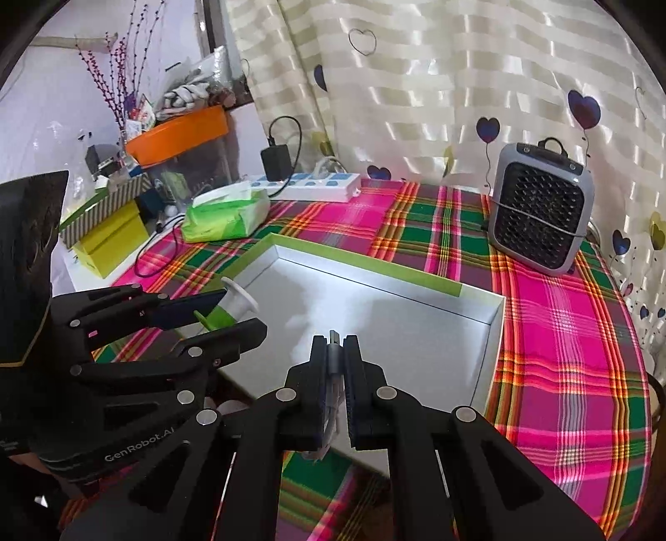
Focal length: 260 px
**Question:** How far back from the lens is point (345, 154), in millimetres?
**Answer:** 449 mm

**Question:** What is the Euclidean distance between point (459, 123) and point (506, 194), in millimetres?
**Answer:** 177 mm

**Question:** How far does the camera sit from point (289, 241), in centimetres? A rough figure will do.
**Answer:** 27 cm

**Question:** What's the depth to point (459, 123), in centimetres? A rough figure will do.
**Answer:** 31 cm

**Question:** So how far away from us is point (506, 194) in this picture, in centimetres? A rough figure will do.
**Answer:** 21 cm

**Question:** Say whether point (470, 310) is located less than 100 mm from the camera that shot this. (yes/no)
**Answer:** No

